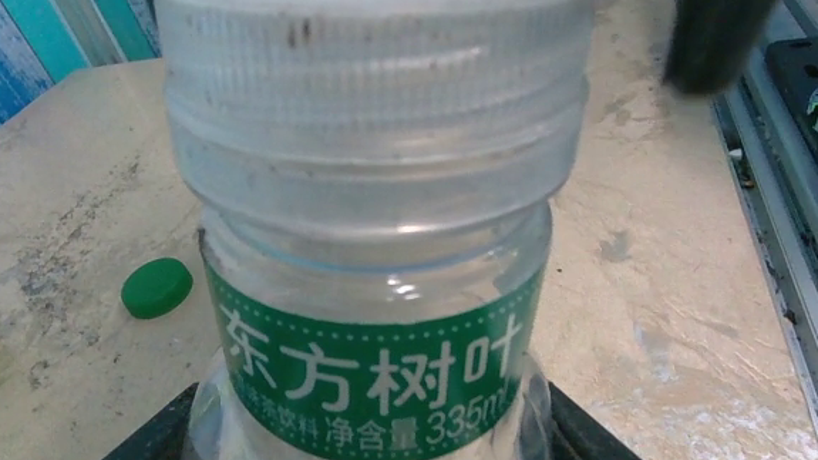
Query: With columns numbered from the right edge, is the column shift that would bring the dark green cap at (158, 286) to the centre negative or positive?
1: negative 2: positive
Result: 1
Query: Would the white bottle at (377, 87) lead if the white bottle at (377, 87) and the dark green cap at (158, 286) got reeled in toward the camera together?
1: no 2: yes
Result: 2
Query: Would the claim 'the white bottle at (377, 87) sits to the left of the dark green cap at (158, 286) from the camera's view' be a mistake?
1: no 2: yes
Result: 2
